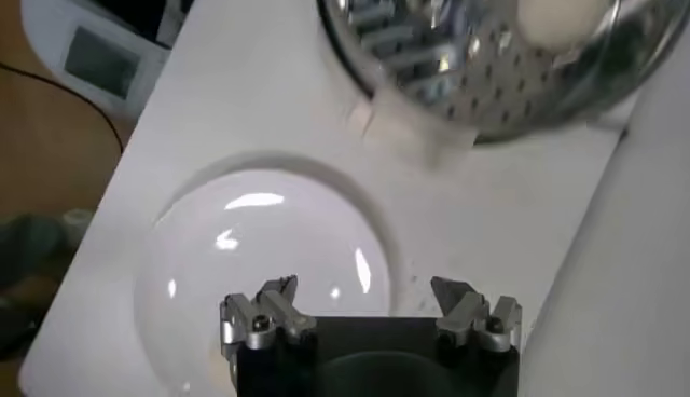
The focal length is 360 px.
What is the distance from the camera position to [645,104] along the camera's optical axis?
0.49 meters

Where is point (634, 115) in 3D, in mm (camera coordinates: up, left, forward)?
(121, -399, 495)

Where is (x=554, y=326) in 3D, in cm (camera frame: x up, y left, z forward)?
(-17.0, -28.3, 48.7)

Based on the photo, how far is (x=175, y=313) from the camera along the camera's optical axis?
443mm

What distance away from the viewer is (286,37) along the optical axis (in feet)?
1.47

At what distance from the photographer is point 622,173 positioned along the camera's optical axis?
18.99 inches

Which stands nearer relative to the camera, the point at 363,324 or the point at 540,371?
the point at 363,324

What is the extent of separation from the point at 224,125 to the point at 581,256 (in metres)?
0.51

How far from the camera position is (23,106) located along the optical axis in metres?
1.12

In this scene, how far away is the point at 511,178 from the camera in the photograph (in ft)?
1.60

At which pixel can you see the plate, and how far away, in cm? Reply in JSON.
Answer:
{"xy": [216, 270], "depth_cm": 44.8}

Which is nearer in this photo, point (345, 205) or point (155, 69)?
point (345, 205)

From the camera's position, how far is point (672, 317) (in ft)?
1.20

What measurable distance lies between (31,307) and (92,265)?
1.05 metres

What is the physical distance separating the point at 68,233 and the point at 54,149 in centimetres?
28.1

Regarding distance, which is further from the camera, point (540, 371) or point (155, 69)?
point (155, 69)

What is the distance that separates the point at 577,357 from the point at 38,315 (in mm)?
1491

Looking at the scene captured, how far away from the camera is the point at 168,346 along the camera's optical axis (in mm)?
440
